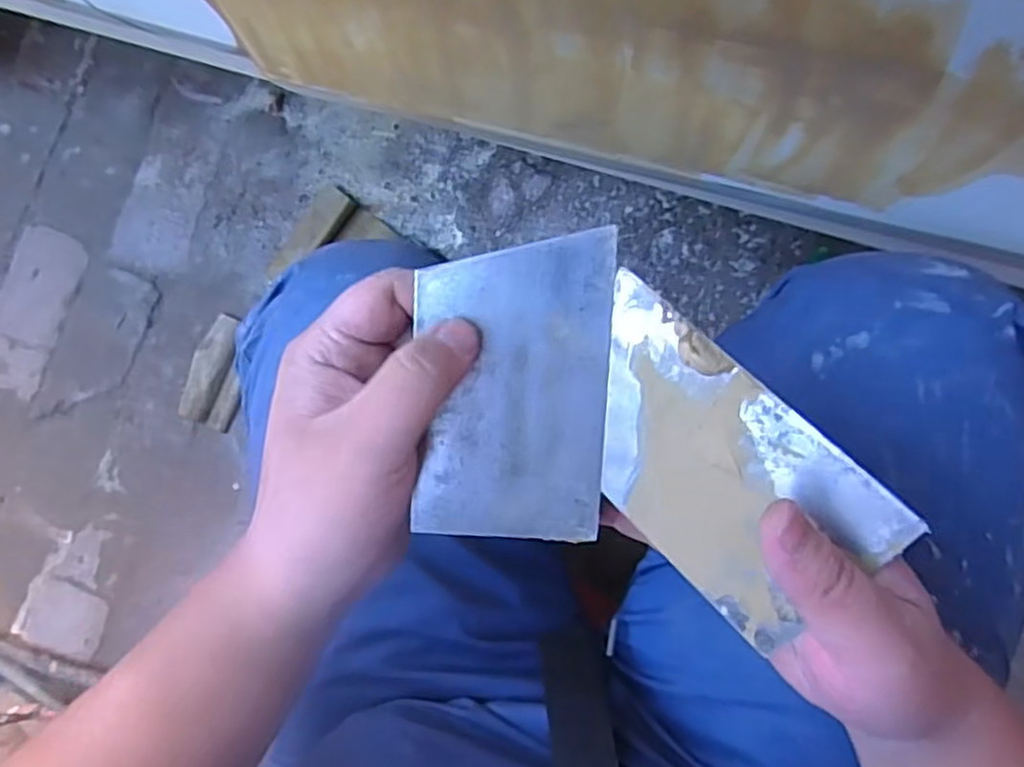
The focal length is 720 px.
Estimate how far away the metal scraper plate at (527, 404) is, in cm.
27.6
